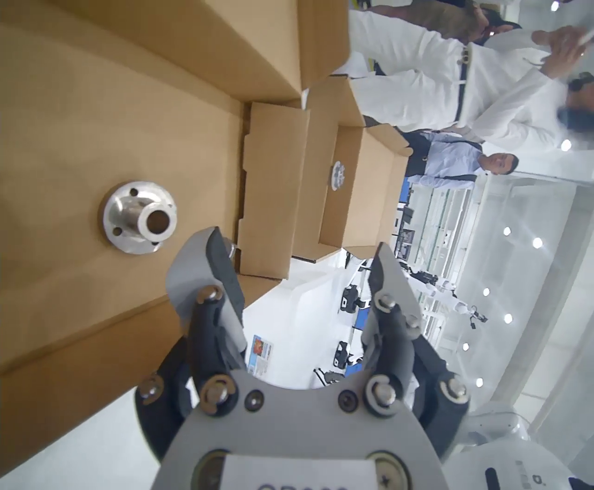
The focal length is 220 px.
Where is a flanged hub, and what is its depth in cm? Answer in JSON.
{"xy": [138, 216], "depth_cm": 15.1}
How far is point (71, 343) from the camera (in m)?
0.143
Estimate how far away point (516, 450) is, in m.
0.432
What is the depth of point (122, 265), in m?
0.166
